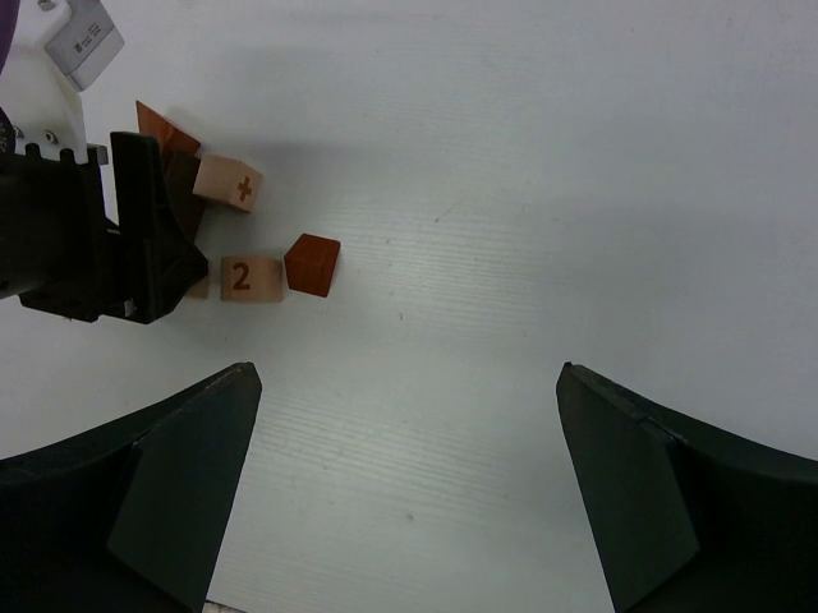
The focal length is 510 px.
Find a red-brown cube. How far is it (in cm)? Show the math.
Pixel: (311, 258)
Endpoints: (303, 291), (316, 236)
Apparent size = √((316 − 303)² + (291 − 236)²) = 57 px
True size ≈ 3.8 cm
Depth = focal length × true size ÷ apparent size = 510 × 3.8 ÷ 57 = 34.0 cm
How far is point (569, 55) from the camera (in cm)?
32.2
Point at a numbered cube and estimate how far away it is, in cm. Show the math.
Pixel: (251, 277)
Endpoints: (221, 279), (281, 279)
Apparent size = 281 − 221 = 60 px
True size ≈ 3.9 cm
Depth = focal length × true size ÷ apparent size = 510 × 3.9 ÷ 60 = 33.1 cm
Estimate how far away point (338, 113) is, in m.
0.352
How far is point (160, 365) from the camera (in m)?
0.368
